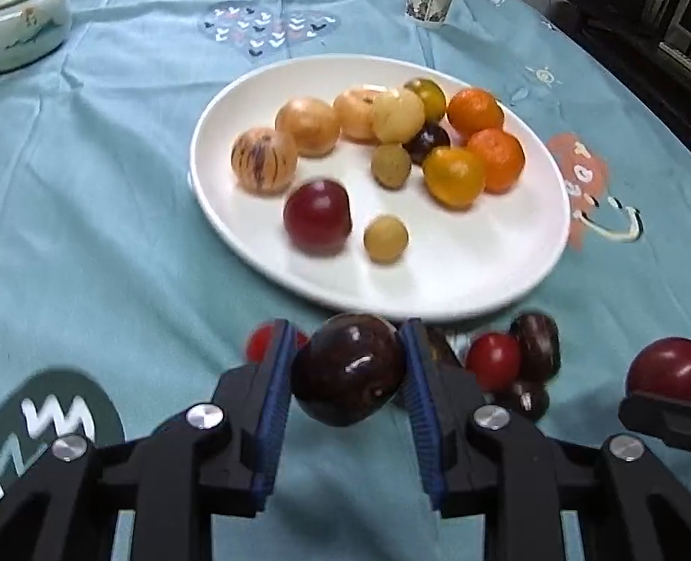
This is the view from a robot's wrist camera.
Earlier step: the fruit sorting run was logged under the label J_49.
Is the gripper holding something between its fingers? Yes, it is.
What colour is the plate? The plate is white.
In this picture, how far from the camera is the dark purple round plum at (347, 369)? 10.8 centimeters
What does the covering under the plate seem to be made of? Fabric
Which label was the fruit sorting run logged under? J_49
